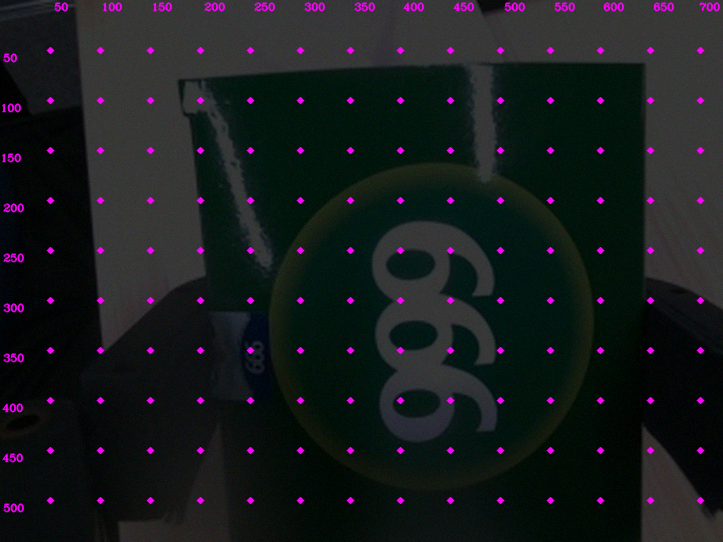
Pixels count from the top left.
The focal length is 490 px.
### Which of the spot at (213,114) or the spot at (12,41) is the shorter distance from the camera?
The spot at (213,114)

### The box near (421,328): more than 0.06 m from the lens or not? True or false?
True

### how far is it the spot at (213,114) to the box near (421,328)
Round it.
Around 0.05 m

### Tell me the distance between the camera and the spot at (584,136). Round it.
Around 0.08 m

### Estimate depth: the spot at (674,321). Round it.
Around 0.08 m

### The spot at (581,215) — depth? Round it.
Around 0.08 m

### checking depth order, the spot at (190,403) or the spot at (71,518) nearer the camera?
The spot at (71,518)

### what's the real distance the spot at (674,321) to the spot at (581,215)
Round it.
Around 0.02 m

